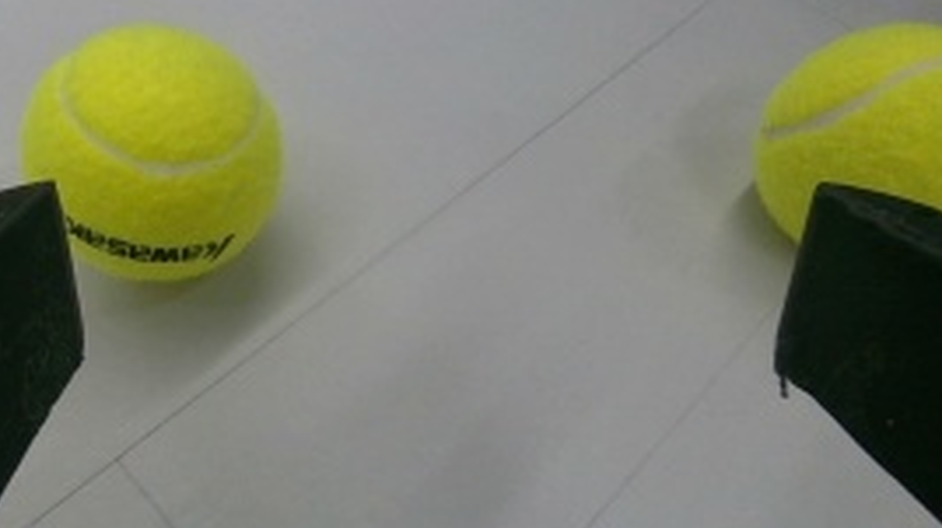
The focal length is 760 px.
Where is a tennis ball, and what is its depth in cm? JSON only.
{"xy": [152, 124], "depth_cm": 17.3}
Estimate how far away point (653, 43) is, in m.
0.29
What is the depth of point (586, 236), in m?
0.23
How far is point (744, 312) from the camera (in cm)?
22.0
